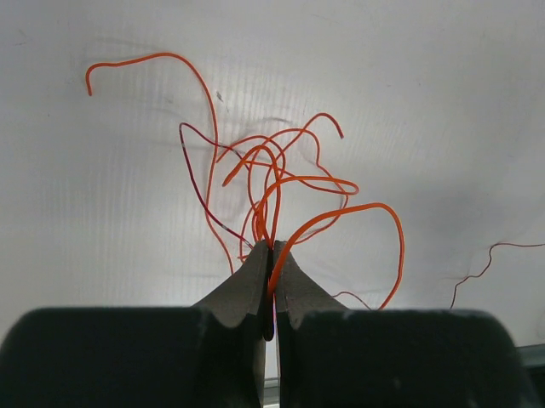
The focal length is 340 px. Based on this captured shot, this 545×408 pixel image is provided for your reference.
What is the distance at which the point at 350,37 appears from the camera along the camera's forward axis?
23.8 cm

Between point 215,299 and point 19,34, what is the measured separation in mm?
200

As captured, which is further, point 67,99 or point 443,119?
point 443,119

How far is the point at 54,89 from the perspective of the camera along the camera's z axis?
0.20 m

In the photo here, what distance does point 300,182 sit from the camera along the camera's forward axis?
10.66 inches

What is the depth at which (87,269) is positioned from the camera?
245 mm

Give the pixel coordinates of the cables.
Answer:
(281, 178)

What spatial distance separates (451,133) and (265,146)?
0.17m

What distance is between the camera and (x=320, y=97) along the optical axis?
0.25 meters

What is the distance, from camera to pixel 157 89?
0.21 m

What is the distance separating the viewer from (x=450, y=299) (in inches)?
15.36

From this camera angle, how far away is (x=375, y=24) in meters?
0.24

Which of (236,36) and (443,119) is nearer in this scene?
(236,36)

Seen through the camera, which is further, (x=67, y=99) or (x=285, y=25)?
(x=285, y=25)

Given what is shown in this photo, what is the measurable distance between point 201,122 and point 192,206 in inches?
2.47

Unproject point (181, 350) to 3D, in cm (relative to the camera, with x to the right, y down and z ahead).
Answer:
(-0.9, 1.3, 3.1)

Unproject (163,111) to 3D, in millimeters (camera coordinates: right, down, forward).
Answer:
(-74, -64, 220)

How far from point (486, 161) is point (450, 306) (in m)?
0.18
